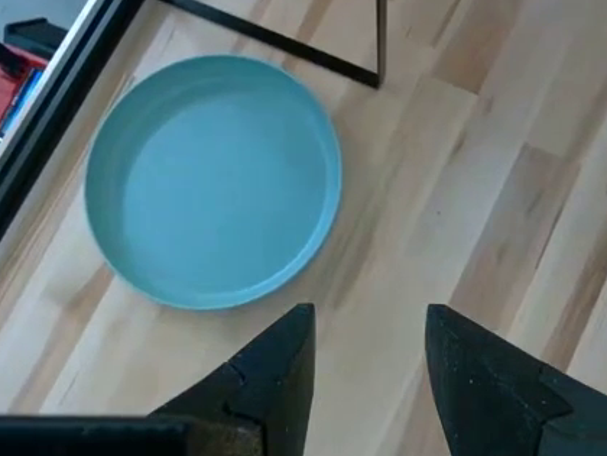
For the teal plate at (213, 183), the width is 19 cm.
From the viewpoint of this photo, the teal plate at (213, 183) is 35 cm away.
